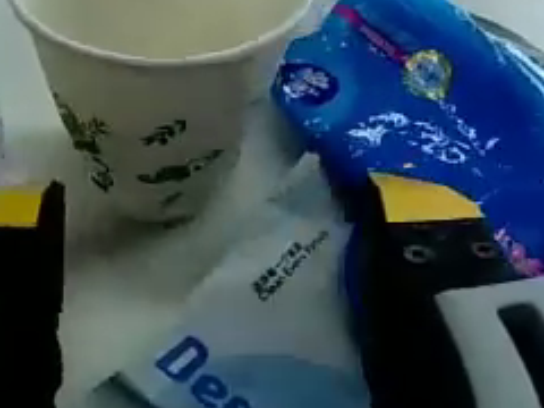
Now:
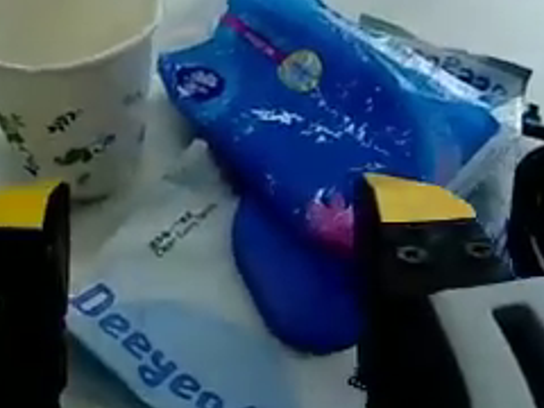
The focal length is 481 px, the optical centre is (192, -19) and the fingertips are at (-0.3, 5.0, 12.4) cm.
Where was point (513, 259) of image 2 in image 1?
out of view
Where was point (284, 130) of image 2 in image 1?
[408, 143]
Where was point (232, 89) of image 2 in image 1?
[347, 92]
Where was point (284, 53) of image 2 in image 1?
[407, 52]
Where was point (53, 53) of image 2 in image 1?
[148, 41]
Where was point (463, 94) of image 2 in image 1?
out of view
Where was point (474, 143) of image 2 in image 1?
out of view
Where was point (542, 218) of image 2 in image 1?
out of view
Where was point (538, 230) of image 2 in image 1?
out of view
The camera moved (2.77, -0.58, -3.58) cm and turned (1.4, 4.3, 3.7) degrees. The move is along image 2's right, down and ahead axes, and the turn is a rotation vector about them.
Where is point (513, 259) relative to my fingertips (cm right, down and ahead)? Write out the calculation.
In image 1: out of view, so can't triangulate
Depth ≈ 13.0 cm
Right of the camera ≈ 12.3 cm
Down from the camera ≈ 10.6 cm
From the fingertips = (right, down, depth) - fingertips = (12.3, 10.6, 13.0) - (-0.3, 5.0, 12.4) = (12.6, 5.6, 0.6) cm
Between the fingers? no
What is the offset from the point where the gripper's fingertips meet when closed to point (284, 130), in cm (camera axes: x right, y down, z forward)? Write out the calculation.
In image 1: (408, 143)
Lens distortion: too large to triangulate
Depth ≈ 17.3 cm
Right of the camera ≈ 3.5 cm
Down from the camera ≈ 5.6 cm
From the fingertips = (right, down, depth) - fingertips = (3.5, 5.6, 17.3) - (-0.3, 5.0, 12.4) = (3.8, 0.6, 4.9) cm
Between the fingers? no
